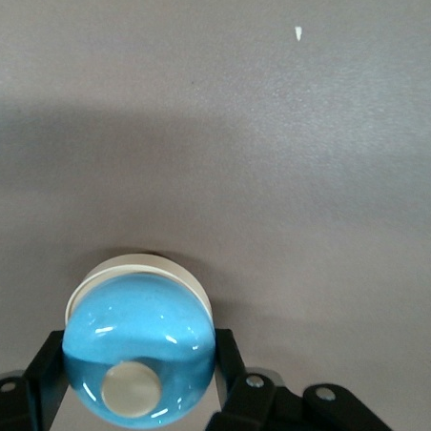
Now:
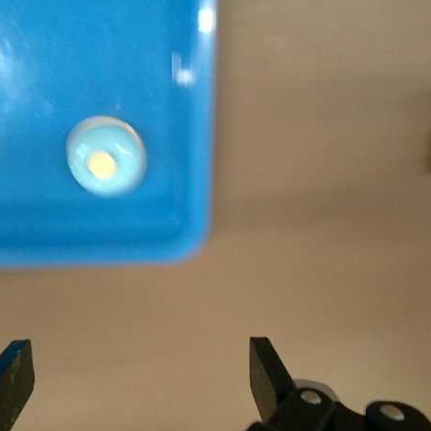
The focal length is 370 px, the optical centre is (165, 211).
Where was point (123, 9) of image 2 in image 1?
out of view
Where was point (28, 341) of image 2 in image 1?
on the gripper
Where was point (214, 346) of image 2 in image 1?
out of view
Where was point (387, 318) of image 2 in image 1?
out of view
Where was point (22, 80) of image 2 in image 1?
out of view
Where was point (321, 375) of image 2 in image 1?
out of view
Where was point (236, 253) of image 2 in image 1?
out of view
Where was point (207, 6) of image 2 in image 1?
out of view
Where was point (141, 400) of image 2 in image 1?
out of view
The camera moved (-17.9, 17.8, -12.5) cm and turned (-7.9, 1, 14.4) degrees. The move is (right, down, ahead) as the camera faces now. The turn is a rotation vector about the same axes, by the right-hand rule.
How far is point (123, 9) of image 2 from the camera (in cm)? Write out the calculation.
In image 1: out of view, so can't triangulate
Depth: about 28.6 cm
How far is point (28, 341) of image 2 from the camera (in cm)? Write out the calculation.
In image 1: it moves with the camera, so can't triangulate
Depth: about 14.7 cm
